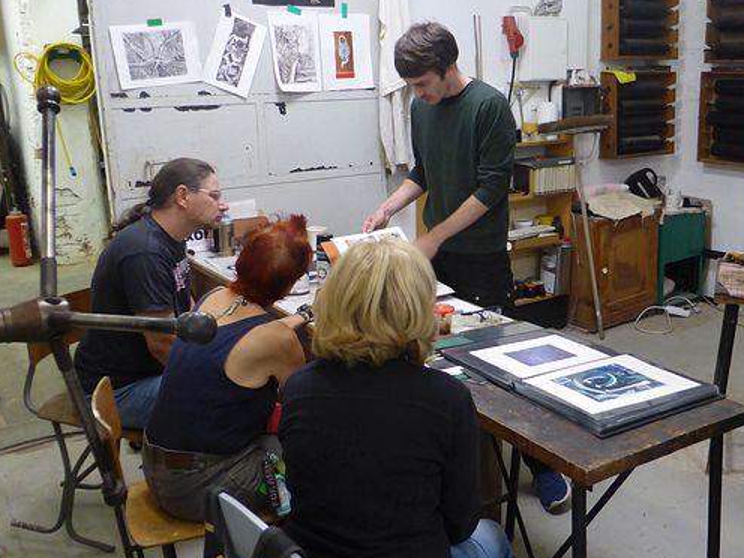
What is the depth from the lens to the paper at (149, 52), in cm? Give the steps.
Opposite edges: (112, 56), (199, 56)
Actual size across the view: about 37.9 cm
Size in pixels = 199 - 112 = 87 px
Focal length: about 790 px
Depth = focal length * actual size / size in pixels = 790 * 37.9 / 87 = 344.1 cm
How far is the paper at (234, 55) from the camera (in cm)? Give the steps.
Opposite edges: (246, 17), (222, 90)
Actual size across the view: about 35.8 cm
Size in pixels = sqrt((246 - 222)^2 + (90 - 17)^2) = 77 px
Depth = focal length * actual size / size in pixels = 790 * 35.8 / 77 = 367.3 cm
